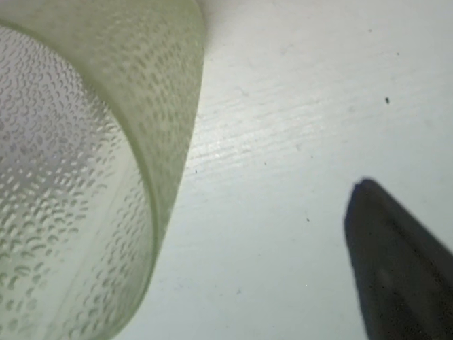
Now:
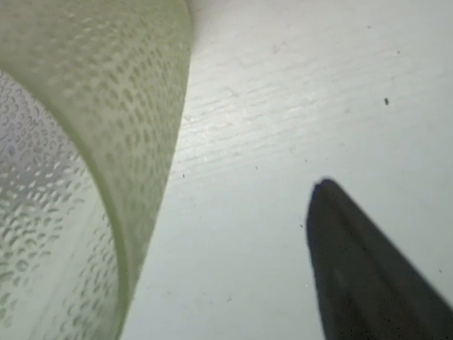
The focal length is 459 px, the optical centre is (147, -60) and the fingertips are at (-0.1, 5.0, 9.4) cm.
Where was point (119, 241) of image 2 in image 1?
[151, 197]
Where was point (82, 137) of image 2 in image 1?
[120, 107]
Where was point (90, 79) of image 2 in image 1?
[123, 62]
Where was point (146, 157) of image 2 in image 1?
[170, 132]
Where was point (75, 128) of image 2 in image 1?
[113, 100]
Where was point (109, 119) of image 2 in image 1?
[140, 95]
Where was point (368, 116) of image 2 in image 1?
[370, 114]
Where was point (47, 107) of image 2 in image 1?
[86, 85]
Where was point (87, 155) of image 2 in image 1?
[124, 122]
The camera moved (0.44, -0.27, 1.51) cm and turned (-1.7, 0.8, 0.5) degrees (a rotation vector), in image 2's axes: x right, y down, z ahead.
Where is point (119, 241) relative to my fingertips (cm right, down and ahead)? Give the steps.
In image 1: (151, 197)
Lens distortion: small
Without the rotation = (151, 197) rotated by (1.7, -0.8, -0.5) degrees = (147, 179)
Shift in y = 179 - 241 = -62 px
Pixels from centre = 179 - (-60) = 239 px
Depth = (focal length * move down - pixels from centre * move ahead) / shift = (459 * (-0.27) - 239 * 1.51) / (-62) = (-123.93 - 360.89) / (-62) = -484.82 / (-62) = 7.8 cm
Right of the camera ~ -0.5 cm
Down from the camera ~ 4.8 cm
Offset = (right, down, depth) - fingertips = (-0.5, 4.8, 7.8) - (-0.1, 5.0, 9.4) = (-0.4, -0.2, -1.6) cm
Is that point where the fingertips would close? yes
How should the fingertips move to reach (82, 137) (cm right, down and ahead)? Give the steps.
In image 1: (120, 107)
Lens distortion: small
Without the rotation = (120, 107) rotated by (1.7, -0.8, -0.5) degrees = (115, 92)
Shift in y = 92 - 137 = -45 px
Pixels from centre = 92 - (-60) = 152 px
Depth = (focal length * move down - pixels from centre * move ahead) / shift = (459 * (-0.27) - 152 * 1.51) / (-45) = (-123.93 - 229.52) / (-45) = -353.45 / (-45) = 7.9 cm
Right of the camera ~ -1.1 cm
Down from the camera ~ 3.2 cm
Offset = (right, down, depth) - fingertips = (-1.1, 3.2, 7.9) - (-0.1, 5.0, 9.4) = (-1.0, -1.8, -1.5) cm
Is that point where the fingertips would close? no
